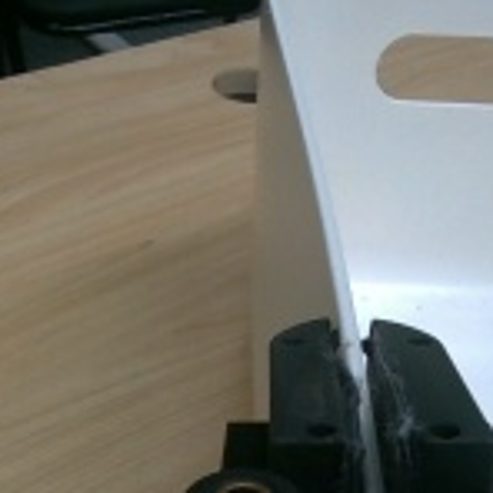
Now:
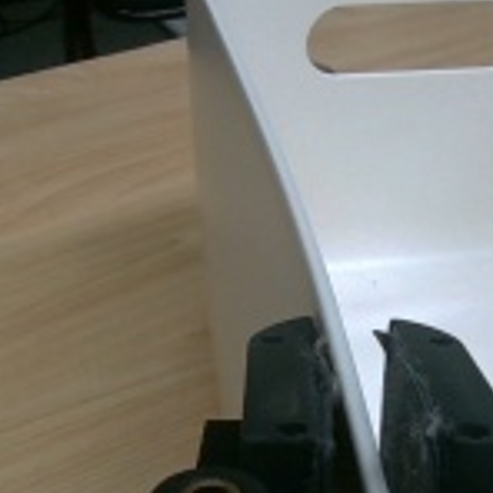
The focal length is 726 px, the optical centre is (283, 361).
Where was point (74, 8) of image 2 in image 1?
[2, 23]
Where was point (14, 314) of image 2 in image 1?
out of view
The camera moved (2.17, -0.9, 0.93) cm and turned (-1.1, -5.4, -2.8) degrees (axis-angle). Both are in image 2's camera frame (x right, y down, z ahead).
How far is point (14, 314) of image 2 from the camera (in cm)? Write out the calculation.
In image 1: out of view, so can't triangulate
Estimated depth ≈ 30.0 cm
